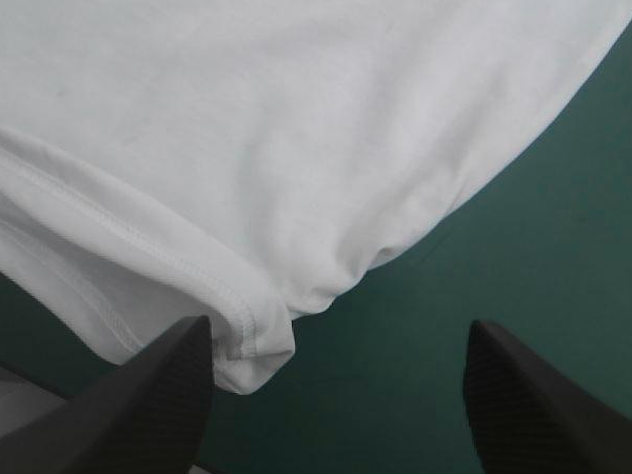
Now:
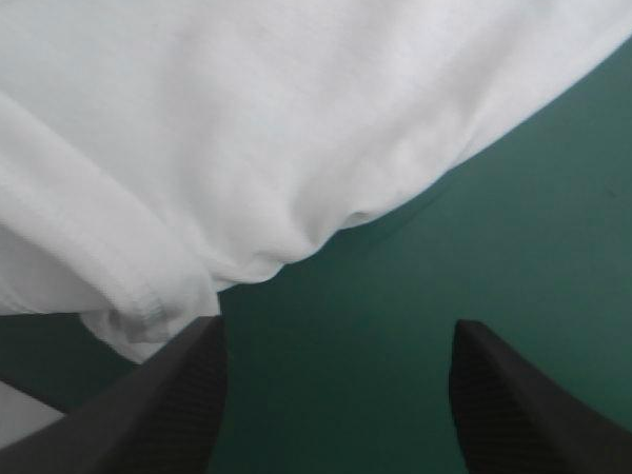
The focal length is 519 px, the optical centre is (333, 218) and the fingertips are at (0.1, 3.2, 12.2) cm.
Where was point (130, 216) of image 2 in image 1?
[228, 260]
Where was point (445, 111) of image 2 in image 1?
[438, 171]
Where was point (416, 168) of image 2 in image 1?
[424, 212]
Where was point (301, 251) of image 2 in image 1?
[346, 284]
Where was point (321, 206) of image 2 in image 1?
[357, 249]
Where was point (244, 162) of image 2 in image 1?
[298, 226]
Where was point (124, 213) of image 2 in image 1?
[224, 258]
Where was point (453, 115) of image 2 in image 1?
[445, 173]
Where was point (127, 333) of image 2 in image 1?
[226, 347]
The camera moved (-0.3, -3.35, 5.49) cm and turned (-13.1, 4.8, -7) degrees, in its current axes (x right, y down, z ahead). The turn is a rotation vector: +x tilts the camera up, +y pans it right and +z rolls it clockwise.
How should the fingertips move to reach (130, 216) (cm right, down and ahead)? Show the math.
Same point in image 1: (228, 260)
Lens distortion: small
Without the rotation = (228, 260) rotated by (13.1, -4.8, 7) degrees = (183, 124)
Disparity in y = 124 - 216 = -92 px
Pixels from centre = 124 - 218 = -94 px
Depth = (focal length * move down - pixels from centre * move ahead) / disparity = (519 * (-3.35) - (-94) * 5.49) / (-92) = (-1738.65 - (-516.06)) / (-92) = -1222.59 / (-92) = 13.3 cm
Right of the camera = (x - centre x) * depth / focal length = (130 - 333) * 13.3 / 519 = -5.2 cm
Down from the camera = (y - centre y) * depth / focal length = (216 - 218) * 13.3 / 519 = -0.1 cm
Offset = (right, down, depth) - fingertips = (-5.2, -0.1, 13.3) - (0.1, 3.2, 12.2) = (-5.3, -3.3, 1.1) cm
Between the fingers? no
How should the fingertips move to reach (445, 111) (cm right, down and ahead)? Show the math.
Same point in image 1: (438, 171)
Lens distortion: small
Without the rotation = (438, 171) rotated by (13.1, -4.8, 7) degrees = (410, 60)
Disparity in y = 60 - 111 = -51 px
Pixels from centre = 60 - 218 = -158 px
Depth = (focal length * move down - pixels from centre * move ahead) / disparity = (519 * (-3.35) - (-158) * 5.49) / (-51) = (-1738.65 - (-867.42)) / (-51) = -871.23 / (-51) = 17.1 cm
Right of the camera = (x - centre x) * depth / focal length = (445 - 333) * 17.1 / 519 = 3.7 cm
Down from the camera = (y - centre y) * depth / focal length = (111 - 218) * 17.1 / 519 = -3.5 cm
Offset = (right, down, depth) - fingertips = (3.7, -3.5, 17.1) - (0.1, 3.2, 12.2) = (3.6, -6.7, 4.9) cm
Between the fingers? no
